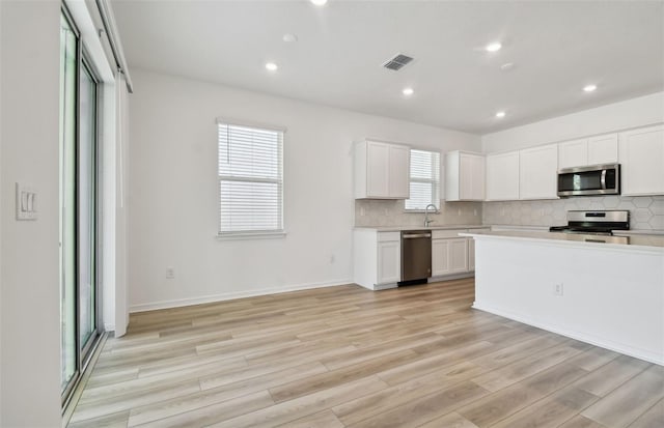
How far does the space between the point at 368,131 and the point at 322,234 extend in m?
1.95

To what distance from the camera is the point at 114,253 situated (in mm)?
2777

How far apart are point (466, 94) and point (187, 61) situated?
3.60 m

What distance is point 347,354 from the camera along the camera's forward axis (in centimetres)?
251

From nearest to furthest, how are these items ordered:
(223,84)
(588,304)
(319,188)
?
(588,304), (223,84), (319,188)

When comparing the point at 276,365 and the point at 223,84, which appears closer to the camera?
the point at 276,365

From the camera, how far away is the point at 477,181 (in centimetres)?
604

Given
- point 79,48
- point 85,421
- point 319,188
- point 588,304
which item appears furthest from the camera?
point 319,188

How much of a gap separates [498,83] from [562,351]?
3131 millimetres

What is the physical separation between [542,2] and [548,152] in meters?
3.40

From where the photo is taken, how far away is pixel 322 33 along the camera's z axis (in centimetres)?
289

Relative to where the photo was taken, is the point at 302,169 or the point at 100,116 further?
the point at 302,169

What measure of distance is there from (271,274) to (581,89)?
15.9ft

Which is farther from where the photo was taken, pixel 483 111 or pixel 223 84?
pixel 483 111

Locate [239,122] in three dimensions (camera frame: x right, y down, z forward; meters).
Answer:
(-1.23, -1.21, 4.12)

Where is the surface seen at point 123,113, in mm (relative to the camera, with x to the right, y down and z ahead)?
(-2004, -969, 3000)

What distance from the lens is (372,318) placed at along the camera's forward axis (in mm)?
3369

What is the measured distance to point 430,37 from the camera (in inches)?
115

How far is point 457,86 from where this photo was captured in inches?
161

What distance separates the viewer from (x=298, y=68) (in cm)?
360

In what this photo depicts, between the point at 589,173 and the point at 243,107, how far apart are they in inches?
202

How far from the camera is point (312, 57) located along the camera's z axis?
10.9 ft

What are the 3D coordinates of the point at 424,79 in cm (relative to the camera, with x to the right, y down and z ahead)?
(115, -167, 386)
